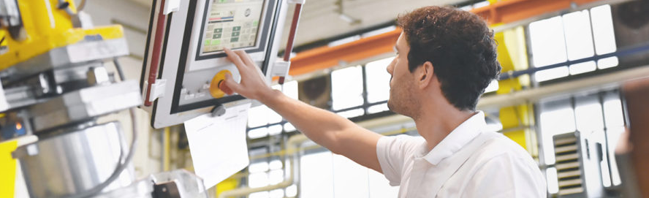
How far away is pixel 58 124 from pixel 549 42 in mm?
6578

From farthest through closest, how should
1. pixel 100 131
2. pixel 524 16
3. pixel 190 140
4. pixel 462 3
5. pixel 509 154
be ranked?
pixel 462 3 → pixel 524 16 → pixel 190 140 → pixel 509 154 → pixel 100 131

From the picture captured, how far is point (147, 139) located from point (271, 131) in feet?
6.15

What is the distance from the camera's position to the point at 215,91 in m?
1.91

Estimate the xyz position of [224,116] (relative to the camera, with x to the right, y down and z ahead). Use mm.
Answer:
(-302, 53, 1975)

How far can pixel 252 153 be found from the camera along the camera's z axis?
9.21 m

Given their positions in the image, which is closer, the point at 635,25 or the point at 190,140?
the point at 190,140

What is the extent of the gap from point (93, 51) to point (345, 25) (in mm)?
8067

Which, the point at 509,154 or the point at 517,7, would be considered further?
the point at 517,7

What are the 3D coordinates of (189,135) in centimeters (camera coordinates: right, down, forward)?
(-38, 10, 186)

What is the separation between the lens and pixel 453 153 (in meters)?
1.67

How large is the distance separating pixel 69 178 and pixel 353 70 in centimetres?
773

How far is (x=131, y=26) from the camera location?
9216mm

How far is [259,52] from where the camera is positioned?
1.98 meters

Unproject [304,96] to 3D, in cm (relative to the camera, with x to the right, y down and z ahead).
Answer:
(-26, -3, 854)

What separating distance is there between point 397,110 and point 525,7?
4.28m

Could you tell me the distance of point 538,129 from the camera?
662 cm

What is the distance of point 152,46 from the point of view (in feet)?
5.51

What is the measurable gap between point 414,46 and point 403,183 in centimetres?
40

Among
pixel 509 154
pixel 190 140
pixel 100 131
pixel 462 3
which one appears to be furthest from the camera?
pixel 462 3

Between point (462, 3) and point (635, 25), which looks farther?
point (462, 3)

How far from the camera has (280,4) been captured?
1.93m

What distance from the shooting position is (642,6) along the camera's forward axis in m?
6.34
